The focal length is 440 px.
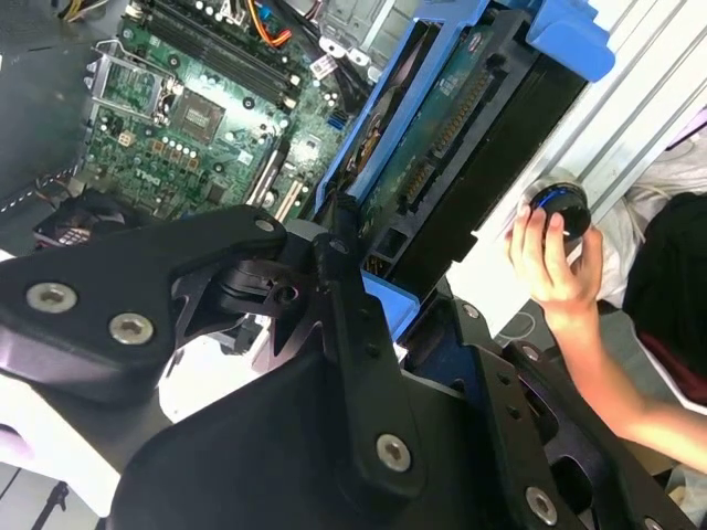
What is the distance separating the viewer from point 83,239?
1.198 ft

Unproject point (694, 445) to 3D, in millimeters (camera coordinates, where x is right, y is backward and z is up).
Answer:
(472, -597, -252)

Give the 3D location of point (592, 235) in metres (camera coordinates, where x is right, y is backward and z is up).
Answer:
(0.259, -0.467, 0.029)

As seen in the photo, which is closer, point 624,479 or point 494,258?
point 624,479

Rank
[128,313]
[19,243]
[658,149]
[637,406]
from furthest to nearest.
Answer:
[637,406]
[658,149]
[19,243]
[128,313]

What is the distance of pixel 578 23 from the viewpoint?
3.72 inches

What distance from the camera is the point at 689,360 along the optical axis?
0.779 meters

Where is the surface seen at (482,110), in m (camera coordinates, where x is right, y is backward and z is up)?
(0.032, -0.106, 0.037)

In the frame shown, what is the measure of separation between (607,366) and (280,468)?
65.1 centimetres

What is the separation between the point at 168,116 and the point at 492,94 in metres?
0.398

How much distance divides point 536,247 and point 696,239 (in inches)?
16.60

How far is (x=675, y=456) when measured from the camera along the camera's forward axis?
0.614m

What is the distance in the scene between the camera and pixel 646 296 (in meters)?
0.766

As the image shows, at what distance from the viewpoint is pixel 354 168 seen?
0.566 ft

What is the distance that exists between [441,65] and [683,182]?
76.4cm

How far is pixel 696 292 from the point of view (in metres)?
0.695

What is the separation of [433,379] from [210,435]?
64 mm

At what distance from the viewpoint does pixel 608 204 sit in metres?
0.501

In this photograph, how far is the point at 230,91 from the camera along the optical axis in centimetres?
41.5

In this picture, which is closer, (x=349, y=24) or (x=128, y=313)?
(x=128, y=313)

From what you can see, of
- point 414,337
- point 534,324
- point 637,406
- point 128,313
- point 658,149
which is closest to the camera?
point 128,313

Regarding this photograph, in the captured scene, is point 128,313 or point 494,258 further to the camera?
point 494,258

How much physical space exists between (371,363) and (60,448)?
4.9 centimetres
